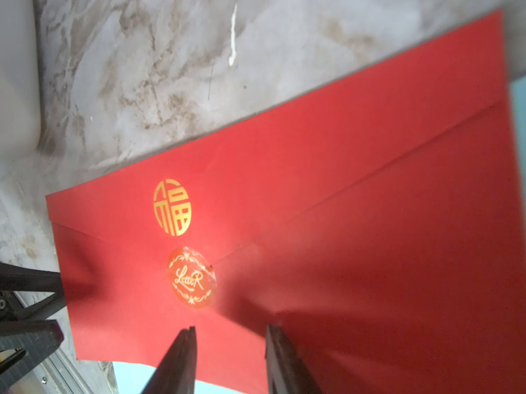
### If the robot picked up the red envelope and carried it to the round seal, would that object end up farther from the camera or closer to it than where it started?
Farther

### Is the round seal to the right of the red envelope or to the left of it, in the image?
Left

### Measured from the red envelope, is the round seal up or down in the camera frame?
Down

